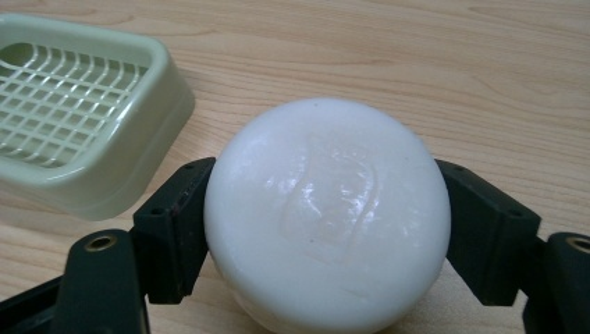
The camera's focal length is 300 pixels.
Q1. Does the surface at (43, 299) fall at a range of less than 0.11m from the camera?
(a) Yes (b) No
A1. a

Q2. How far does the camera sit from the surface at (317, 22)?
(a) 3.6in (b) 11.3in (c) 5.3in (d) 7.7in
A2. d

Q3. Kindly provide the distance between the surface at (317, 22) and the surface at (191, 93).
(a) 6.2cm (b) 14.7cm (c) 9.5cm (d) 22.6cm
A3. c

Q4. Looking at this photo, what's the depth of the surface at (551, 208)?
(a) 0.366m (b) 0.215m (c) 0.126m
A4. c

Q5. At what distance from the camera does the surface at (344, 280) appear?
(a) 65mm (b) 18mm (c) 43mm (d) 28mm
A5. a

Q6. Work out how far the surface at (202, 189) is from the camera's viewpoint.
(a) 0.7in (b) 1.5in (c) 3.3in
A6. c

